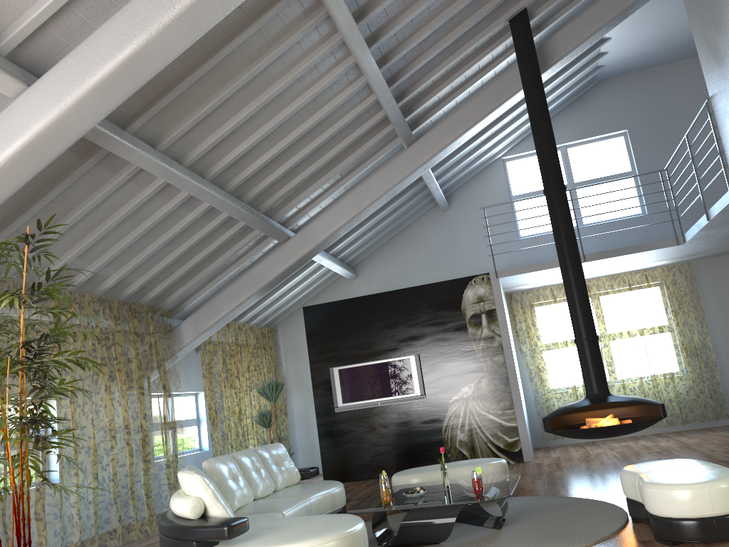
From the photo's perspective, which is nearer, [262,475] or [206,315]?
[262,475]

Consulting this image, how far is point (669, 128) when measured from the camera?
10209mm

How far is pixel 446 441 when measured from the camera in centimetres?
871

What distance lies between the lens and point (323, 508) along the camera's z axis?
17.5 feet

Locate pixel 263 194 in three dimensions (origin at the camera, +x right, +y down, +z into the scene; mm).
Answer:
(-1169, -913, 7328)

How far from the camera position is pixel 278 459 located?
593 cm

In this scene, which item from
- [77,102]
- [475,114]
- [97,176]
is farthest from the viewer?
[475,114]

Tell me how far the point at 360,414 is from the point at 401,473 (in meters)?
3.13

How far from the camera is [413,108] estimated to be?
7.65 m

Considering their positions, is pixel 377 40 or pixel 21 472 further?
pixel 377 40

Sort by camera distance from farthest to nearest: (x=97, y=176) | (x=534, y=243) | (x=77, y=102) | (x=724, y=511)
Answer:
(x=534, y=243), (x=97, y=176), (x=77, y=102), (x=724, y=511)

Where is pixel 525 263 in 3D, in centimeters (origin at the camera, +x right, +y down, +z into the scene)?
(266, -16, 1046)

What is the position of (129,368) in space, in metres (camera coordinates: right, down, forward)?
(-4.20, 1.70, 11.31)

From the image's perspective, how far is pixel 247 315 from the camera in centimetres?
1016

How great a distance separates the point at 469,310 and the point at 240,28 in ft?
17.3

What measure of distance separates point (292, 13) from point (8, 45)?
2159 millimetres

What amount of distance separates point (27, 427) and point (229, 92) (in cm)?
307

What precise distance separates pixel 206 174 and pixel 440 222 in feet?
18.1

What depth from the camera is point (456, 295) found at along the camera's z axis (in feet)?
29.5

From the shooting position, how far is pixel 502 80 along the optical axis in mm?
7659

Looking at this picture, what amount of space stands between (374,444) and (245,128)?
4.96 meters

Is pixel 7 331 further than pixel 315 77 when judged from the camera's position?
No

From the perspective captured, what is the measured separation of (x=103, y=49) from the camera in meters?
3.79
